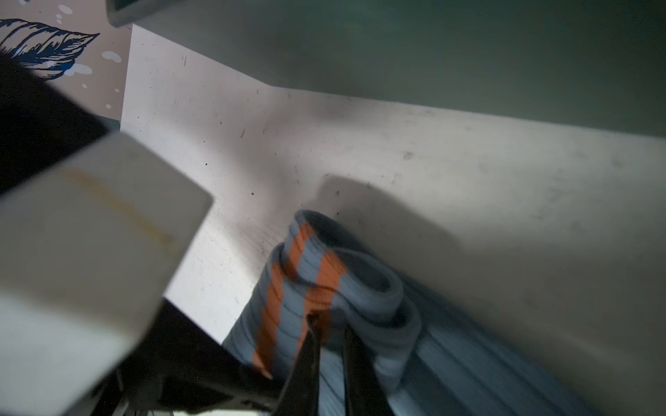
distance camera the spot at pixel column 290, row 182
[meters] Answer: 0.146 m
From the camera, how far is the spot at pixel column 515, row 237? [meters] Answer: 0.078 m
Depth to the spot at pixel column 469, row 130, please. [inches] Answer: 3.4 in
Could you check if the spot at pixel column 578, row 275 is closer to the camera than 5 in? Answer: Yes
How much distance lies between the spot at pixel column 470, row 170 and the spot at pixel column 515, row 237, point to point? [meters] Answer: 0.026 m
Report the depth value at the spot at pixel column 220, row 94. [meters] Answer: 0.207 m
